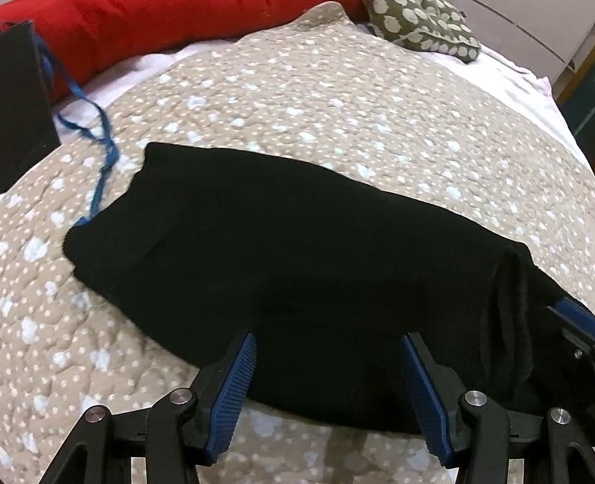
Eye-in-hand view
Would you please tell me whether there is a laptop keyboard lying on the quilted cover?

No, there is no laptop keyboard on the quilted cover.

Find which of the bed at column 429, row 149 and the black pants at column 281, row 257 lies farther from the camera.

The bed is further.

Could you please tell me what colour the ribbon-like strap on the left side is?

The ribbon-like strap on the left is blue.

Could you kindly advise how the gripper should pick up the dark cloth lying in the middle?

Pinch a raised fold and lift gently.

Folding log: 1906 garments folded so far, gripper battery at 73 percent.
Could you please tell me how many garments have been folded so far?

So far, 1906 garments have been folded.

